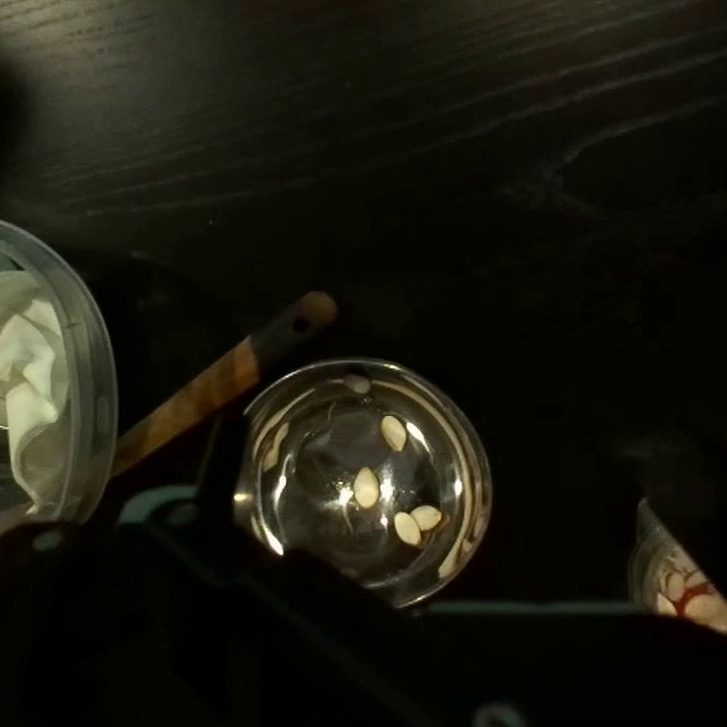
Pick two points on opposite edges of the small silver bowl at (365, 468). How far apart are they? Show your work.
Actual size ~ 12.1 cm
Edges: (249, 419), (486, 525)
Size in the image = sqrt((486 - 249)**2 + (525 - 419)**2) = 260 px
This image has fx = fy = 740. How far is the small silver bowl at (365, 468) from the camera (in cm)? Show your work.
Depth = focal length * actual size / size in the image = 740 * 12.1 / 260 = 34.4 cm
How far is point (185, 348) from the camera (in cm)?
38.8
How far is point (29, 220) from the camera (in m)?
0.38
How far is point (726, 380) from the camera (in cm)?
36.0
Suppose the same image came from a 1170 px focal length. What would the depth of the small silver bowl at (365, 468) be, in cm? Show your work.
Depth = focal length * actual size / size in the image = 1170 * 12.1 / 260 = 54.5 cm
